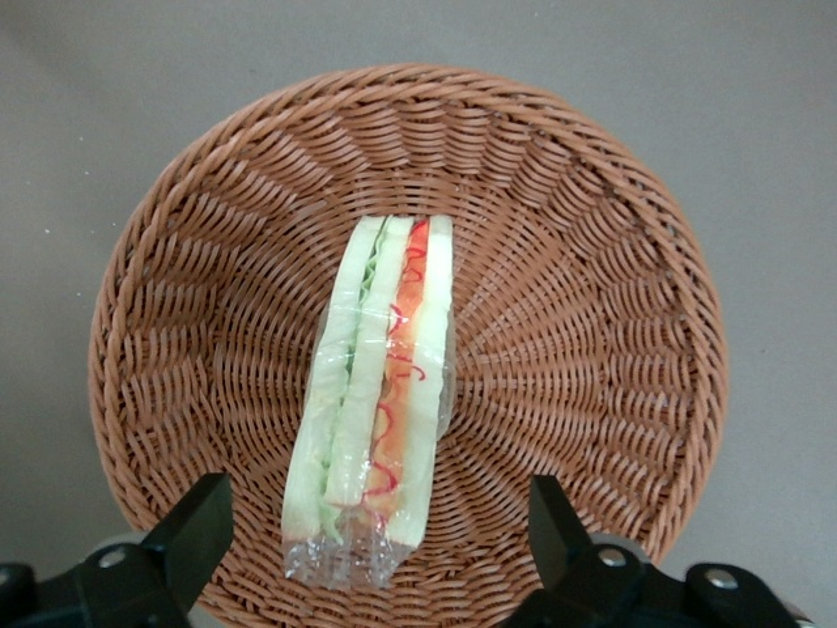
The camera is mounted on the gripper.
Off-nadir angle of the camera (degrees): 8
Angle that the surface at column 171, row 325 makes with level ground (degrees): 60
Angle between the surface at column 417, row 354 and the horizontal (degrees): 40
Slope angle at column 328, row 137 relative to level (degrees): 60
